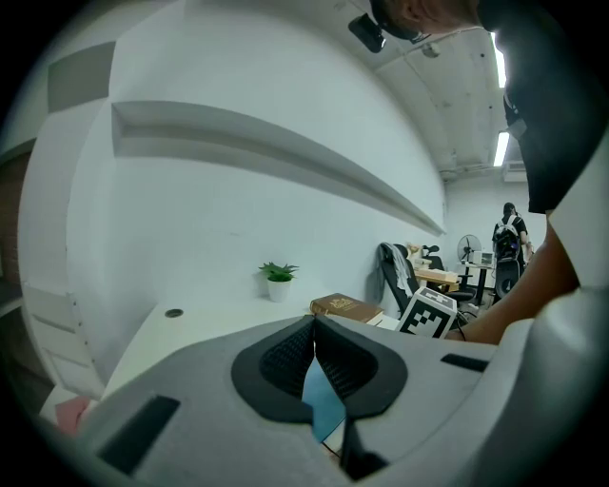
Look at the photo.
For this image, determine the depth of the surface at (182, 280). ~44.7 cm
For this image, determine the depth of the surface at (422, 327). ~14.3 cm
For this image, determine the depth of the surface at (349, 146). ~69.7 cm
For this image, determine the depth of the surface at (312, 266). ~78.8 cm
